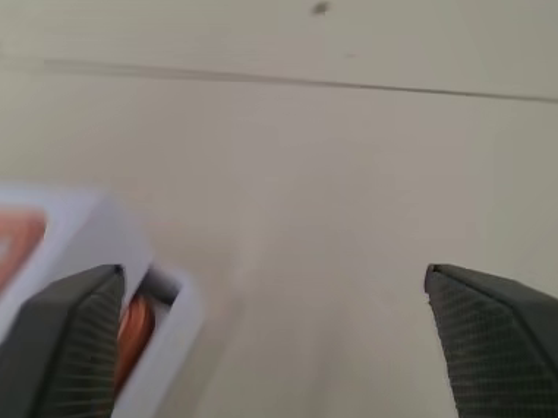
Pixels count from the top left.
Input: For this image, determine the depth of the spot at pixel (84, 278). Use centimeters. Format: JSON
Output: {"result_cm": 8.9}
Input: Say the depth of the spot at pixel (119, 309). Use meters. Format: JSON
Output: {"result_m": 0.094}
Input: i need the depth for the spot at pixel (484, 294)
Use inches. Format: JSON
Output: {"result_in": 3.4}
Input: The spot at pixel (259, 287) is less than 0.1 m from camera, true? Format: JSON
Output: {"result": false}
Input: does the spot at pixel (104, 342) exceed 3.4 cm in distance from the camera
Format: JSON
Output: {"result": true}
